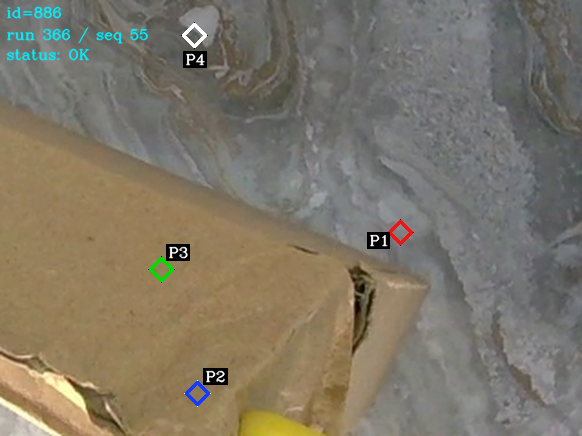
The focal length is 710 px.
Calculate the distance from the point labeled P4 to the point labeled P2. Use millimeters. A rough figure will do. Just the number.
278
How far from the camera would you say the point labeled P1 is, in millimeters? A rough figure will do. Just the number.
312
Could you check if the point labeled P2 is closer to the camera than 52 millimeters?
no
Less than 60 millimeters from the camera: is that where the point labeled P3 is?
no
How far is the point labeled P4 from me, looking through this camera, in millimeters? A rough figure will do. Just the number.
340
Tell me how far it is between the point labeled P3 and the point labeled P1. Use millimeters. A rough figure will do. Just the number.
218
